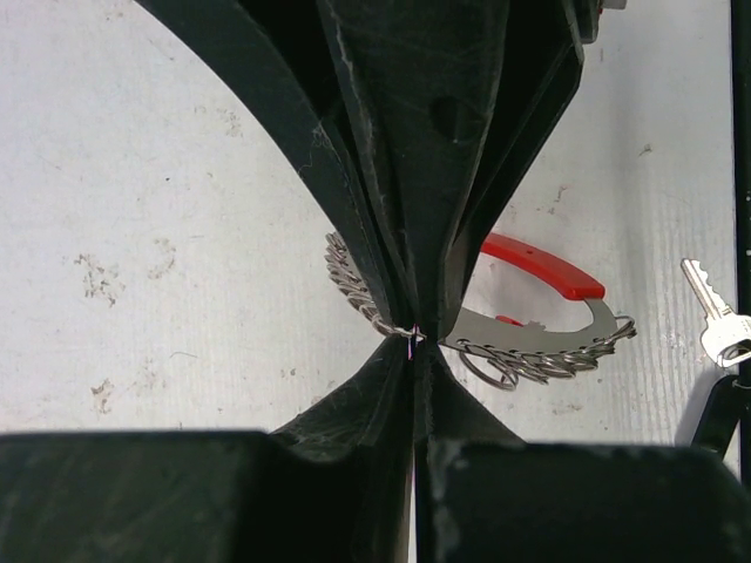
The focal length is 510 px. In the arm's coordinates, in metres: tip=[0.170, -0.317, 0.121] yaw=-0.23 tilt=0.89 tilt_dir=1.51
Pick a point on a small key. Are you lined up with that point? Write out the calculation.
Small key: at (732, 343)
Going straight down, the gripper lands at: (467, 318)
Error right in the picture ≈ 0.123 m
Error up in the picture ≈ -0.008 m
Picture right, in the arm's axes = (cos(yaw), sin(yaw)) = (cos(-0.23), sin(-0.23)) = (0.974, -0.228)
Picture up, in the arm's axes = (-sin(yaw), cos(yaw)) = (0.228, 0.974)
Move = error right × picture right + error up × picture up = 0.123 × (0.974, -0.228) + (-0.008) × (0.228, 0.974) = (0.118, -0.036) m
Goal = tip + move = (0.170, -0.317) + (0.118, -0.036) = (0.288, -0.353) m
Length of the move = √(0.118² + (-0.036)²) = 0.123 m
Lined up (within 0.02 m)? 0.123 ≥ 0.02, so no
